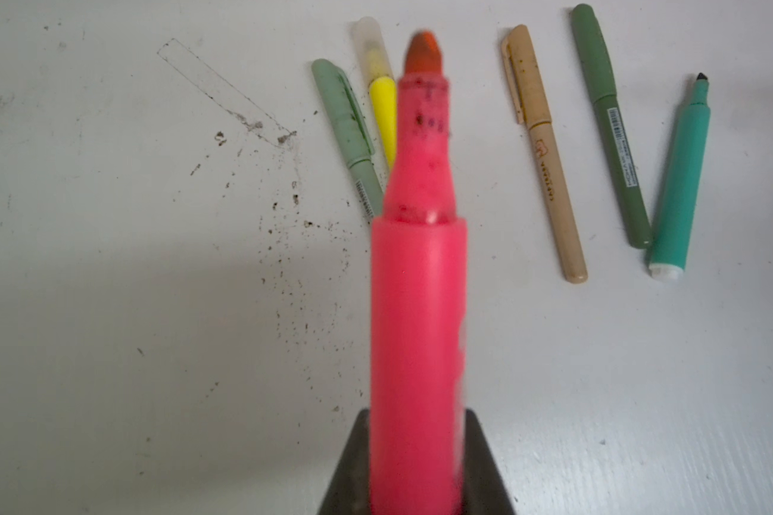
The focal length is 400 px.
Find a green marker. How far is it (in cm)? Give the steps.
Position in the image: (586, 30)
Opposite edges: (581, 4), (640, 247)
Size in the image = √((640 - 581)² + (247 - 4)²) = 250 px
Actual size ≈ 13.5 cm
Distance = focal length · actual size / size in the image = 400 · 13.5 / 250 = 21.6 cm
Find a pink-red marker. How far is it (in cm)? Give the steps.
Position in the image: (420, 228)
Opposite edges: (371, 298), (465, 299)
Size in the image = √((465 - 371)² + (299 - 298)²) = 94 px
Actual size ≈ 1.5 cm
Distance = focal length · actual size / size in the image = 400 · 1.5 / 94 = 6.4 cm
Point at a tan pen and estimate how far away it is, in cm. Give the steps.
Position in the image: (519, 60)
Opposite edges: (511, 30), (576, 283)
Size in the image = √((576 - 511)² + (283 - 30)²) = 261 px
Actual size ≈ 13.4 cm
Distance = focal length · actual size / size in the image = 400 · 13.4 / 261 = 20.5 cm
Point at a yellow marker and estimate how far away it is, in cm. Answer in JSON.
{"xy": [368, 35], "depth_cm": 21.7}
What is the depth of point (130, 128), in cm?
19.9
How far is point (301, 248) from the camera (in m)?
0.19
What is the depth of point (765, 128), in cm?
23.8
